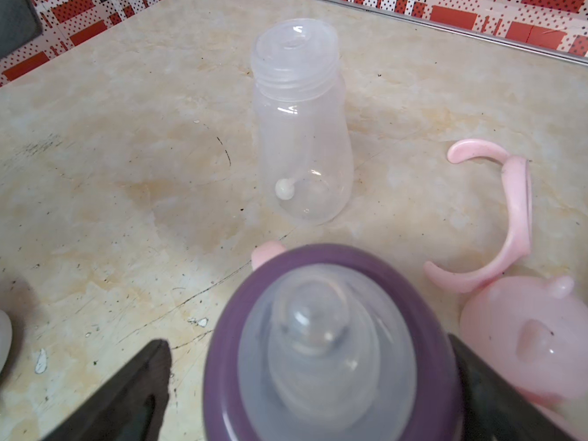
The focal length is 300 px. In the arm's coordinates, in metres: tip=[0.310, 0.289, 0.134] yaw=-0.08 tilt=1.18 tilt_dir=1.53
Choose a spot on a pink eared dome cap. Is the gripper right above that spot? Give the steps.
Pink eared dome cap: pixel (533, 337)
Spot straight below the gripper: (315, 415)
Error right in the picture ≈ 0.122 m
Error up in the picture ≈ 0.028 m
Picture right, in the arm's axes = (cos(yaw), sin(yaw)) = (cos(-0.08), sin(-0.08)) = (0.997, -0.080)
Picture up, in the arm's axes = (-sin(yaw), cos(yaw)) = (0.080, 0.997)
Move = error right * picture right + error up * picture up = 0.122 * (0.997, -0.080) + 0.028 * (0.080, 0.997) = (0.124, 0.018) m
New position = tip + move = (0.310, 0.289) + (0.124, 0.018) = (0.434, 0.307) m
Length of the move = sqrt(0.124^2 + 0.018^2) = 0.125 m
Lined up (within 0.02 m)? 0.125 >= 0.02, so no
